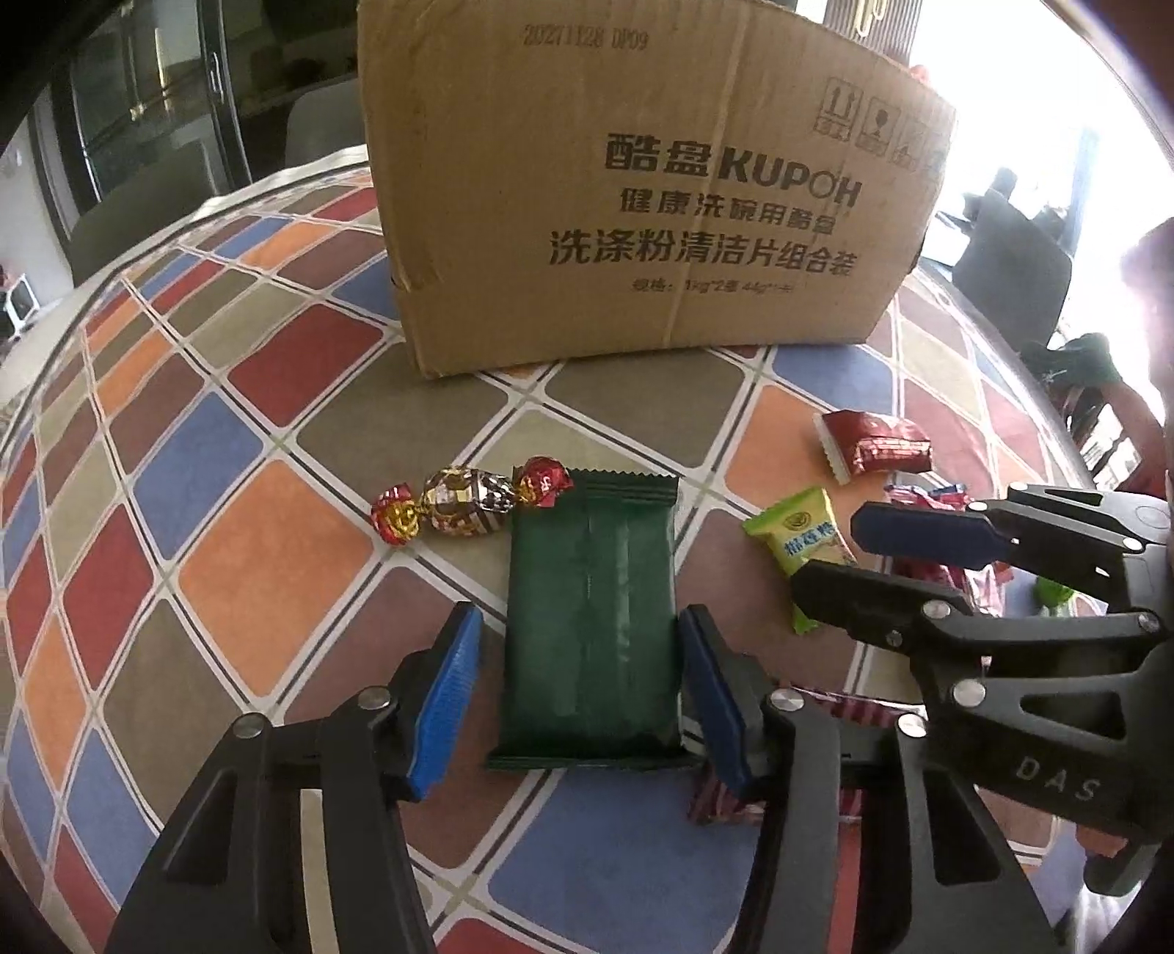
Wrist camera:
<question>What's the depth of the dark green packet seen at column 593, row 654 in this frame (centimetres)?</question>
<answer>11.2 cm, roughly.</answer>
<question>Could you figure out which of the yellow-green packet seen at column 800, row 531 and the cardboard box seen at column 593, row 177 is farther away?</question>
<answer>The yellow-green packet lies farther out.</answer>
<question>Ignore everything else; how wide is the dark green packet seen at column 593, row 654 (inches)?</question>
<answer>It's about 1.8 in across.</answer>
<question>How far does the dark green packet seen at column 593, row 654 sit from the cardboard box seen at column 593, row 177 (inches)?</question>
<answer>Estimated: 5.3 in.</answer>
